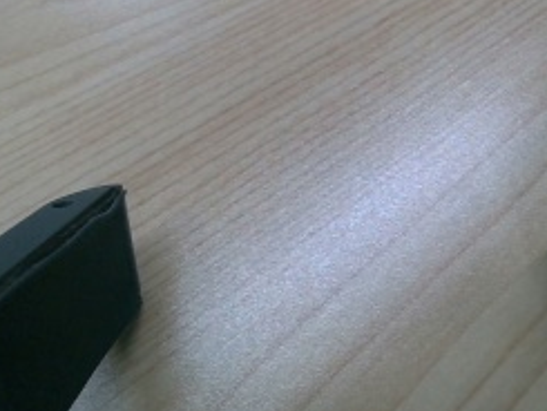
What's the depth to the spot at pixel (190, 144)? 113 millimeters
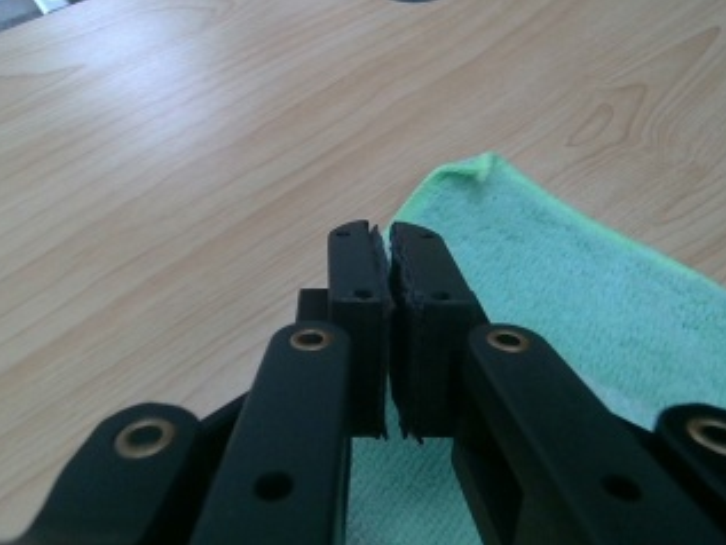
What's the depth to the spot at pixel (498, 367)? 73 millimeters
